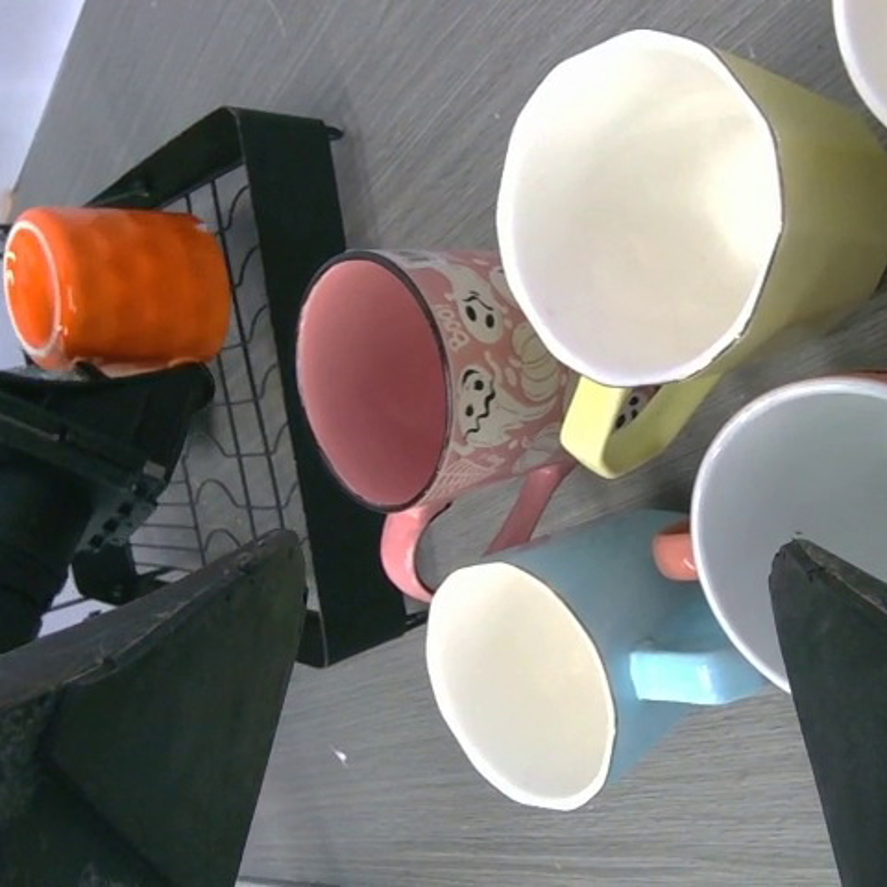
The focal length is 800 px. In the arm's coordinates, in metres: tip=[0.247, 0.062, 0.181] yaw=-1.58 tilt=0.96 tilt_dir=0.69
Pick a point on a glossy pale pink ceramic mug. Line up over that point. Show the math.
Glossy pale pink ceramic mug: pixel (477, 377)
Spot straight below the gripper: (727, 484)
Error right in the picture ≈ -0.083 m
Error up in the picture ≈ 0.021 m
Picture right, in the arm's axes = (cos(yaw), sin(yaw)) = (cos(-1.58), sin(-1.58)) = (-0.009, -1.000)
Picture up, in the arm's axes = (-sin(yaw), cos(yaw)) = (1.000, -0.009)
Move = error right * picture right + error up * picture up = -0.083 * (-0.009, -1.000) + 0.021 * (1.000, -0.009) = (0.022, 0.083) m
New position = tip + move = (0.247, 0.062) + (0.022, 0.083) = (0.269, 0.145) m
Distance to move = sqrt(0.022^2 + 0.083^2) = 0.086 m
Already lined up (within 0.02 m)? 0.086 >= 0.02, so no
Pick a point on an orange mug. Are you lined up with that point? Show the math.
Orange mug: pixel (113, 272)
Spot straight below the gripper: (727, 484)
Error right in the picture ≈ -0.344 m
Error up in the picture ≈ 0.059 m
Picture right, in the arm's axes = (cos(yaw), sin(yaw)) = (cos(-1.58), sin(-1.58)) = (-0.009, -1.000)
Picture up, in the arm's axes = (-sin(yaw), cos(yaw)) = (1.000, -0.009)
Move = error right * picture right + error up * picture up = -0.344 * (-0.009, -1.000) + 0.059 * (1.000, -0.009) = (0.062, 0.343) m
New position = tip + move = (0.247, 0.062) + (0.062, 0.343) = (0.309, 0.405) m
Distance to move = sqrt(0.062^2 + 0.343^2) = 0.349 m
Lined up (within 0.02 m)? 0.349 >= 0.02, so no
